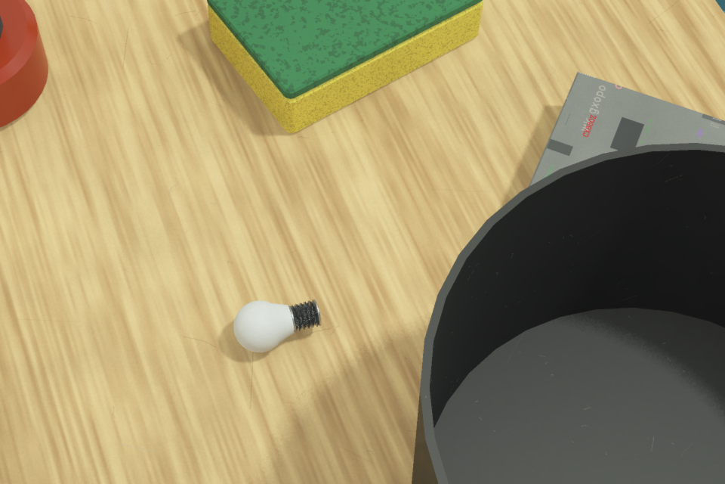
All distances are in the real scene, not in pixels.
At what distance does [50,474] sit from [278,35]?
0.727 ft

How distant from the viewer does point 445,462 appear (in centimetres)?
50.6

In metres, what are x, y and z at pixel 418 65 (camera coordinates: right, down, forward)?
(0.027, -0.086, 0.615)

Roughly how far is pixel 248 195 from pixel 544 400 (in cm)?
16.3

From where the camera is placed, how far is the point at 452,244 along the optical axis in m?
0.56

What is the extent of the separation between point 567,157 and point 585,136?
0.049 ft

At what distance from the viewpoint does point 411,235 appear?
567 millimetres

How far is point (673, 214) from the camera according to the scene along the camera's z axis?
0.49m

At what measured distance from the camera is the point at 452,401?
52.0 centimetres

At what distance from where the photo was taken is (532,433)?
1.684 ft

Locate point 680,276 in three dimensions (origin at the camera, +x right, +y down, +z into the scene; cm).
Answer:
(13.1, 1.4, 52.2)

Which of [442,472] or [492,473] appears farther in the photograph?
[492,473]

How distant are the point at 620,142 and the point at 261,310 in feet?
0.58

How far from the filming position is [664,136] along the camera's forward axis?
567mm

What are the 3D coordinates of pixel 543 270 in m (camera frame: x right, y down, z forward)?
(0.071, 0.011, 0.499)

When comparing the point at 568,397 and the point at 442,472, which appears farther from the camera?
the point at 568,397

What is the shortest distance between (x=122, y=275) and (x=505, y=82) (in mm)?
207

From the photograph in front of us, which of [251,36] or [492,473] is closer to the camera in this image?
[492,473]

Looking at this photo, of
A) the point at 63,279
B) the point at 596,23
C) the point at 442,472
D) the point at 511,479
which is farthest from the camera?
the point at 596,23

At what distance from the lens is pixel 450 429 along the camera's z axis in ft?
1.68

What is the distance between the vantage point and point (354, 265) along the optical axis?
1.830ft

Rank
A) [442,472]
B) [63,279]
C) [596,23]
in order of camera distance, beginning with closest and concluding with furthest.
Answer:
1. [442,472]
2. [63,279]
3. [596,23]
